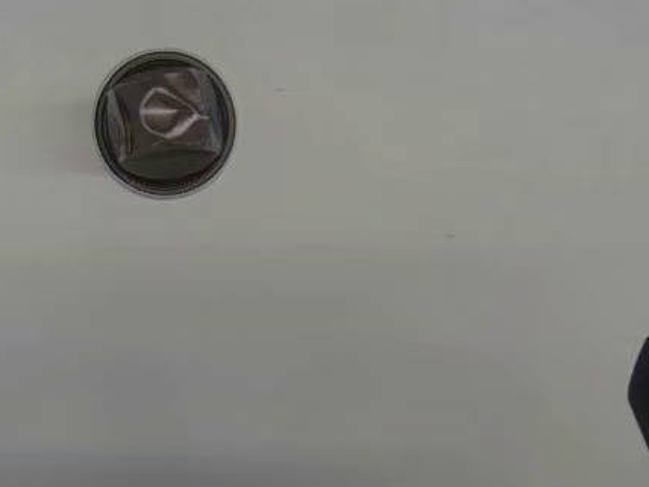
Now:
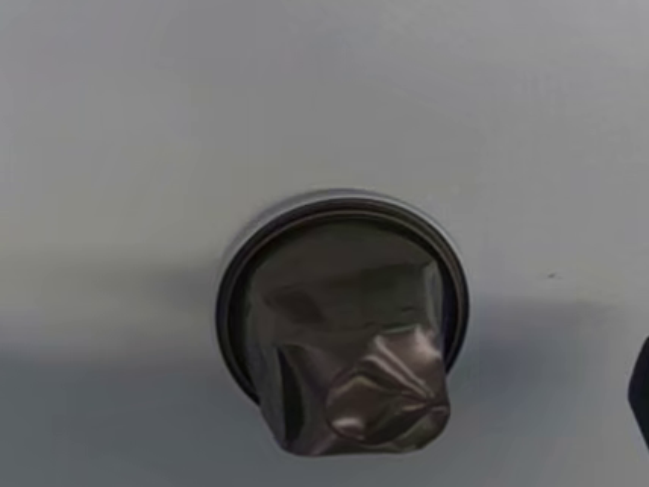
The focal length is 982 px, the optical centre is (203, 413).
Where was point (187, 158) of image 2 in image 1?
[73, 55]
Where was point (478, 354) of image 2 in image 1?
[245, 154]
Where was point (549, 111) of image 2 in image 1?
[258, 15]
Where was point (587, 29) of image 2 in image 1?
out of view
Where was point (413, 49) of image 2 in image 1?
out of view
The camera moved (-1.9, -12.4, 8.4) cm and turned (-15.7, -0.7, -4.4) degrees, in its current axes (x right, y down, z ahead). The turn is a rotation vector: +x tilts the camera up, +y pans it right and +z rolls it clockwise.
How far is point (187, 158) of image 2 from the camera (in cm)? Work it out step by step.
Same point in image 1: (73, 55)
Lens distortion: small
Corrected for the turn = (73, 55) rotated by (15.7, 0.7, 4.4) degrees = (109, -303)
Disparity in y = -303 − 158 = -461 px
Pixels from centre = -303 − 413 = -716 px
Depth = (focal length × move down − pixels from centre × move ahead) ÷ disparity = (982 × (-12.4) − (-716) × 8.4) ÷ (-461) = (-12176.8 − (-6014.4)) ÷ (-461) = -6162.4 ÷ (-461) = 13.4 cm
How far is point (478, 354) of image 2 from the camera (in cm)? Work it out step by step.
Same point in image 1: (245, 154)
Lens distortion: small
Corrected for the turn = (245, 154) rotated by (15.7, 0.7, 4.4) degrees = (296, -160)
Disparity in y = -160 − 354 = -514 px
Pixels from centre = -160 − 413 = -573 px
Depth = (focal length × move down − pixels from centre × move ahead) ÷ disparity = (982 × (-12.4) − (-573) × 8.4) ÷ (-514) = (-12176.8 − (-4813.2)) ÷ (-514) = -7363.6 ÷ (-514) = 14.3 cm
